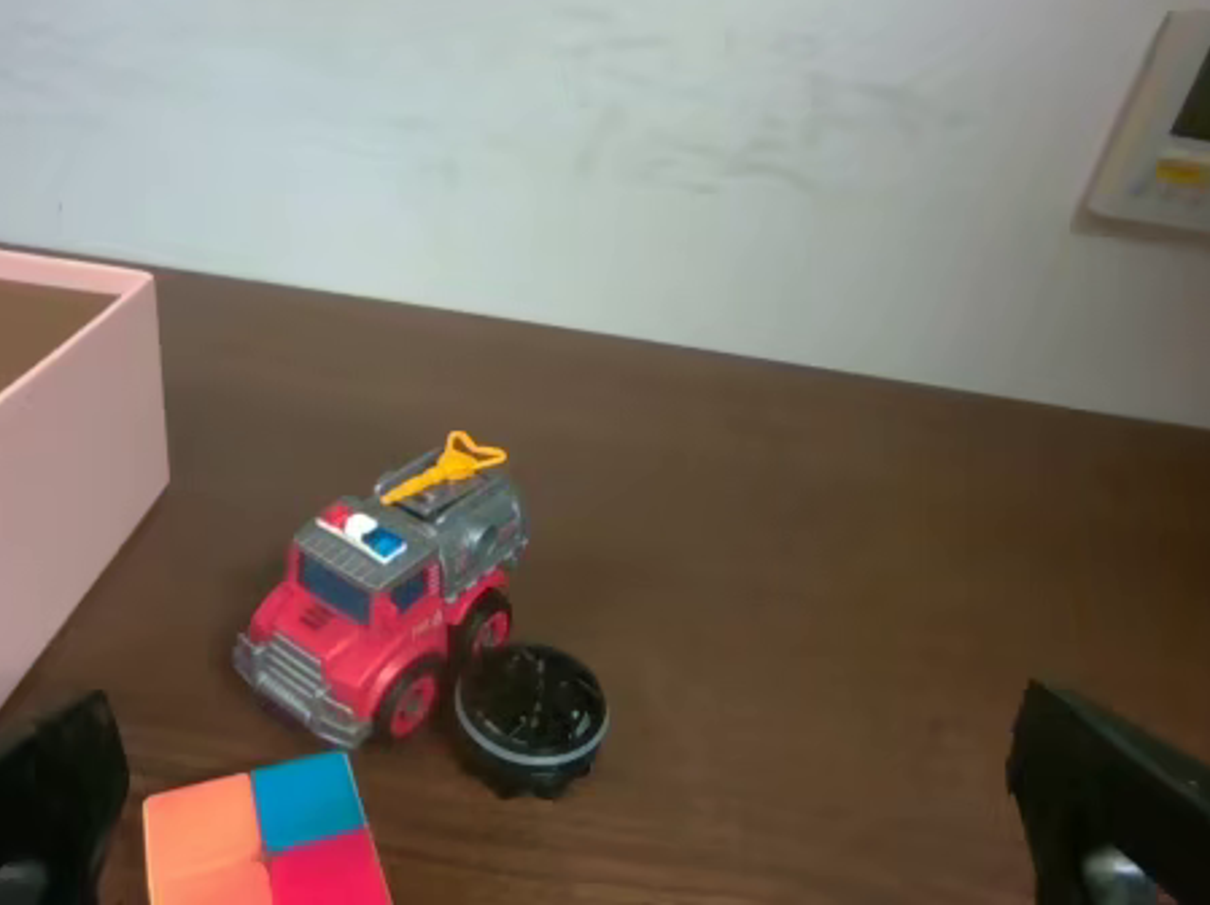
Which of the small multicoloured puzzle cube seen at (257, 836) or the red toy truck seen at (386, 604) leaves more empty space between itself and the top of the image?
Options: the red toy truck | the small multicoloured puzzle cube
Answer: the small multicoloured puzzle cube
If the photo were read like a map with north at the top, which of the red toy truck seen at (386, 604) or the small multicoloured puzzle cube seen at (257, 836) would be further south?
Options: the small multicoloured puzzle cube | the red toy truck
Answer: the small multicoloured puzzle cube
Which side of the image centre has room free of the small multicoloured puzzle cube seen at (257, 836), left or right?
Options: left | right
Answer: right
